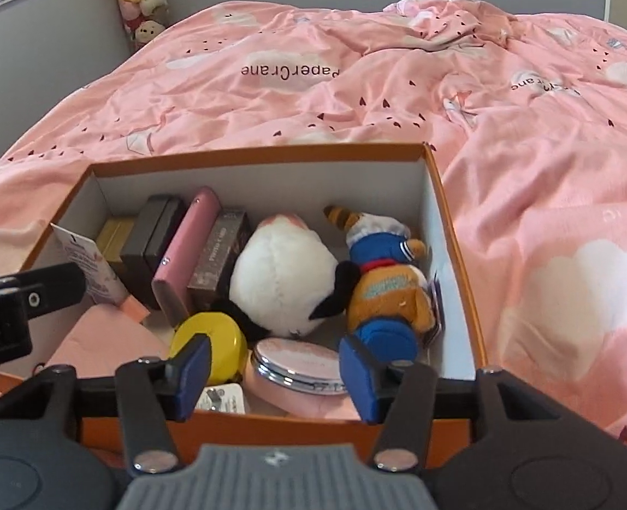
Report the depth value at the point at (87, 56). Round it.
166 cm, roughly.
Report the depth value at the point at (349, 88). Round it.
59 cm, roughly.
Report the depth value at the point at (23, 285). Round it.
12 cm, roughly.
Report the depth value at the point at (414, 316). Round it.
26 cm, roughly.
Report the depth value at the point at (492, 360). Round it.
29 cm, roughly.
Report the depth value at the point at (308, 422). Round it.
16 cm, roughly.
